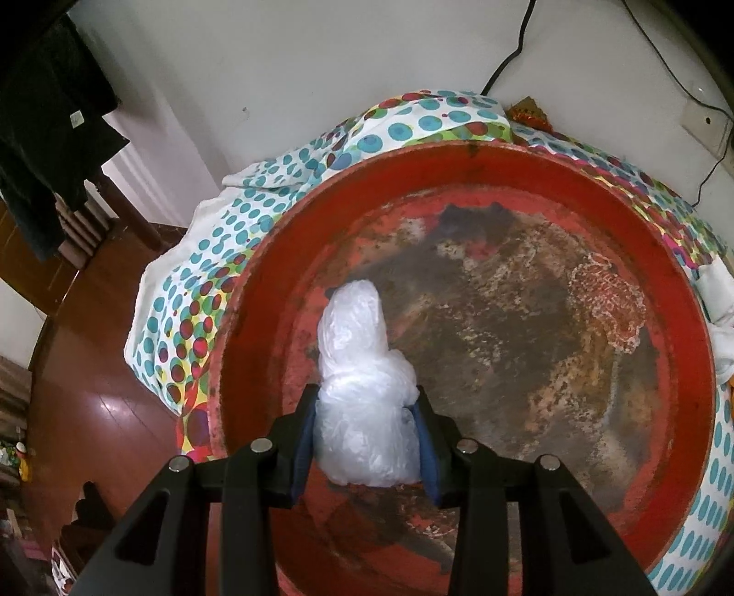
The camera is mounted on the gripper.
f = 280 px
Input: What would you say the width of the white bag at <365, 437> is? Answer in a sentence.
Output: It's about 1.5 inches across.
